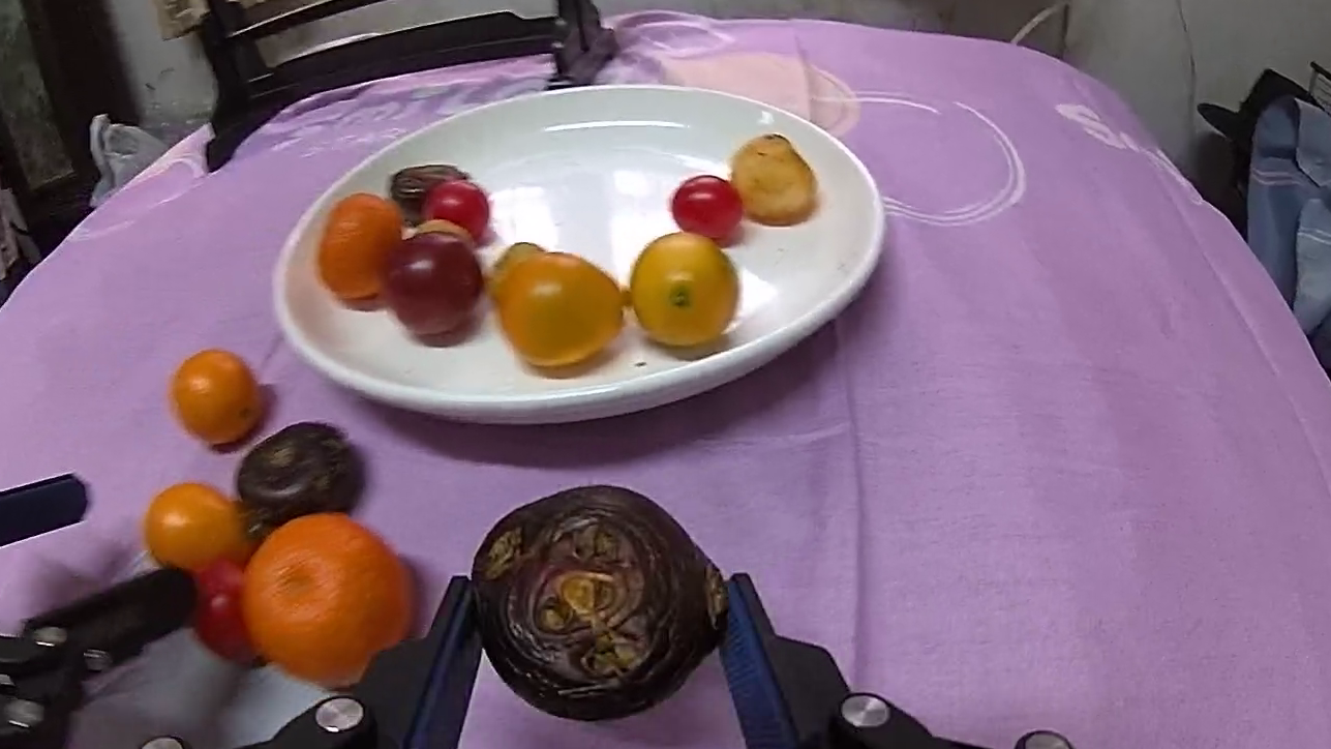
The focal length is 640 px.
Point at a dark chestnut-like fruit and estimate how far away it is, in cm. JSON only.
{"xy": [599, 603], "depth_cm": 10.3}
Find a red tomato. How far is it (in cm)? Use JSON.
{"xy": [707, 206], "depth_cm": 24.2}
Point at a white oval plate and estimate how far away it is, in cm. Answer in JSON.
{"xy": [581, 169], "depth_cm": 31.4}
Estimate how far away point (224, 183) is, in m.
0.409
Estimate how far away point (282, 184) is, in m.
0.372
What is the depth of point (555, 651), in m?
0.102
